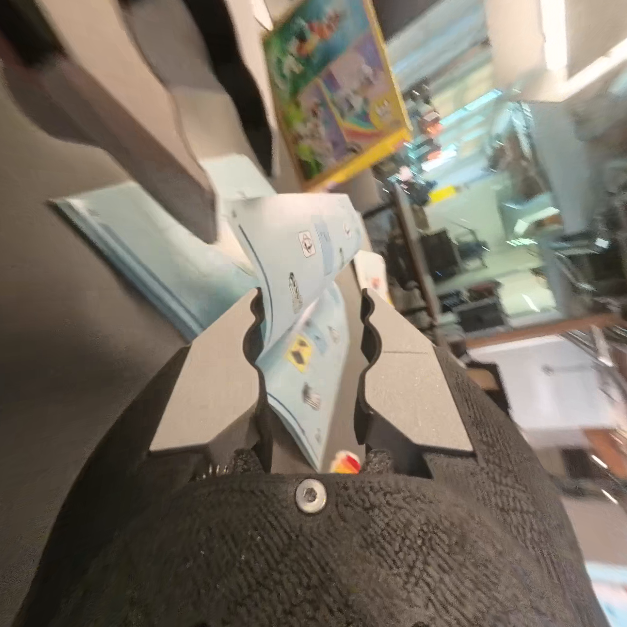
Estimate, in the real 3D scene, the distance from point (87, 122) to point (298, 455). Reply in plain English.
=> Between point (87, 122) and point (298, 455), the distance is 22.1 centimetres.
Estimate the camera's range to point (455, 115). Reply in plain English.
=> The distance between the lens and point (455, 115) is 494.4 centimetres.
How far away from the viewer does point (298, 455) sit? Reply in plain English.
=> The range from the camera to point (298, 455) is 21.0 centimetres.
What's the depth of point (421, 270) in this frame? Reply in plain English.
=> From the lens, point (421, 270) is about 212.9 centimetres away.
